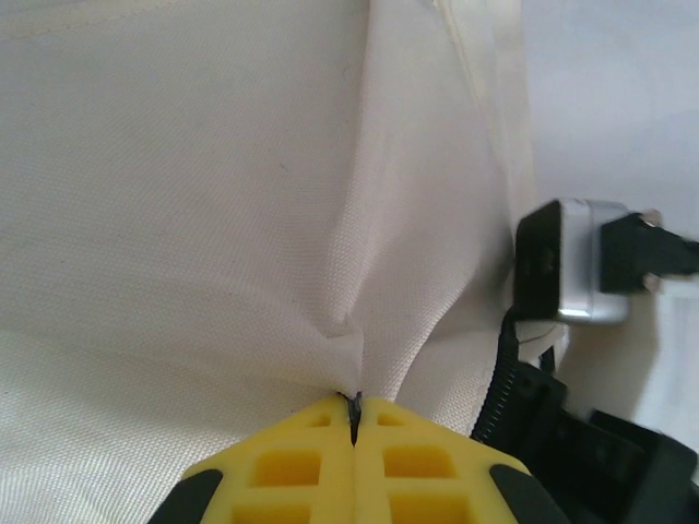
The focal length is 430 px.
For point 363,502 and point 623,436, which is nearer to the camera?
point 363,502

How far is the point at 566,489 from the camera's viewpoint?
0.373 ft

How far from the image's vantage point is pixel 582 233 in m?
0.13

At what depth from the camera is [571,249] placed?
13.4 centimetres

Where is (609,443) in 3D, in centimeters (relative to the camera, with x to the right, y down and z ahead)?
(6.6, 4.7, 10.7)

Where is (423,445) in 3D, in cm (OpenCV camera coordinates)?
(1.2, 3.1, 7.1)

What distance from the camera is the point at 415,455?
2.83 inches

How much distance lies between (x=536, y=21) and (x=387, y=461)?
31.4 centimetres

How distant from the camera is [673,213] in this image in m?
0.36

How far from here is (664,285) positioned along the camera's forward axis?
12.2cm

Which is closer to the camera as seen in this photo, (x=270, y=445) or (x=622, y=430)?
(x=270, y=445)

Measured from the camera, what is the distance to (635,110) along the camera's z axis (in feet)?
1.10

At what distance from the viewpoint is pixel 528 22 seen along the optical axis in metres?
0.28

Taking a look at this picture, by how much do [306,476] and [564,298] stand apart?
9.7 cm

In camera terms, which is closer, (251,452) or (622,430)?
(251,452)

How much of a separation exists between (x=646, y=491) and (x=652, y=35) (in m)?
0.37

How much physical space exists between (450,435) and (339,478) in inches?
0.88
